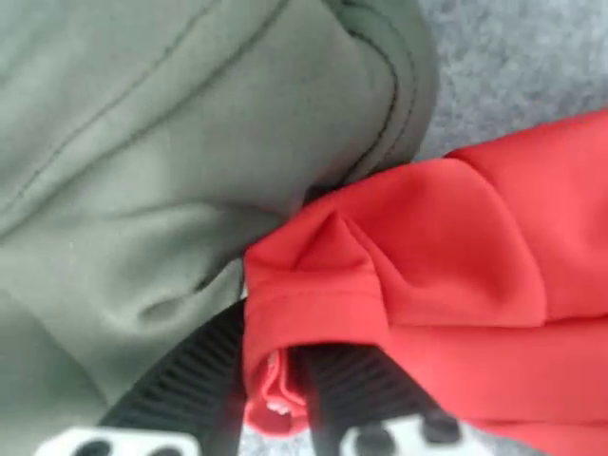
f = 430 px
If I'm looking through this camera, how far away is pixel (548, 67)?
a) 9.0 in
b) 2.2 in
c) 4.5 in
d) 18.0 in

c

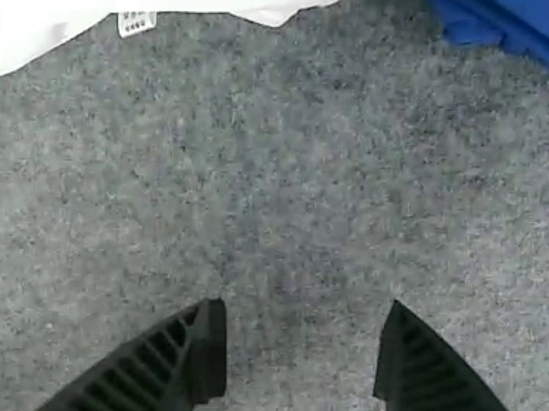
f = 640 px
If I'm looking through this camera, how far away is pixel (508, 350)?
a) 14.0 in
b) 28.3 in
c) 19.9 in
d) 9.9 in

d

